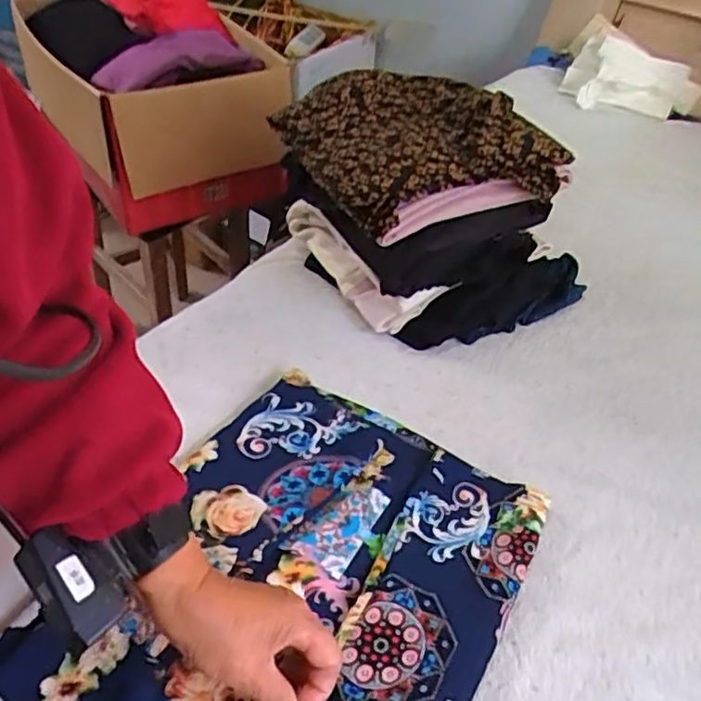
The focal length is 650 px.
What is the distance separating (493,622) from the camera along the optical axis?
1.618 feet

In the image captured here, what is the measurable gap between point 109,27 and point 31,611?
91.3cm

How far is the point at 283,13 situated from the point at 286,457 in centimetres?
107.8

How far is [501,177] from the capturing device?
0.658 m

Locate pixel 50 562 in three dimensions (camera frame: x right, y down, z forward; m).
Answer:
(-0.168, 0.119, 0.365)

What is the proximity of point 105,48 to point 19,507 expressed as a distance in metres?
0.893

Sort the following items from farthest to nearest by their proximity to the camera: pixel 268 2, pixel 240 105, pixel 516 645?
pixel 268 2 → pixel 240 105 → pixel 516 645

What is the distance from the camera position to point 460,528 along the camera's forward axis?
564mm

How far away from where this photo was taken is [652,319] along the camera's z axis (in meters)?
0.797

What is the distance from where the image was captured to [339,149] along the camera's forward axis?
2.159ft

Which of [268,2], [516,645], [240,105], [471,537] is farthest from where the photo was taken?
[268,2]

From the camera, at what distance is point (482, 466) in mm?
620

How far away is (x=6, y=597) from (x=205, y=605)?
194mm

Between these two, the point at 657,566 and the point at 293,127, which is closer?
the point at 657,566

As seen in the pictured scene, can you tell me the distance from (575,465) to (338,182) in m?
0.359

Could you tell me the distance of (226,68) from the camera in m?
0.938

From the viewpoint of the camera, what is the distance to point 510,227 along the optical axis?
0.708 m

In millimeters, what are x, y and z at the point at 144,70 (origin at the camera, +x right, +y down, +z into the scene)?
(-306, -415, 965)

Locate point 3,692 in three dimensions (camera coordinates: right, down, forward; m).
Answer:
(-0.230, 0.226, 0.429)

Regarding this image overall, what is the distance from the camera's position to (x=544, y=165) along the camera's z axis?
67.3 centimetres

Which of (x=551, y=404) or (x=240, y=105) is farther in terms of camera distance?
(x=240, y=105)

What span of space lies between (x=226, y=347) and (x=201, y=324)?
44 mm
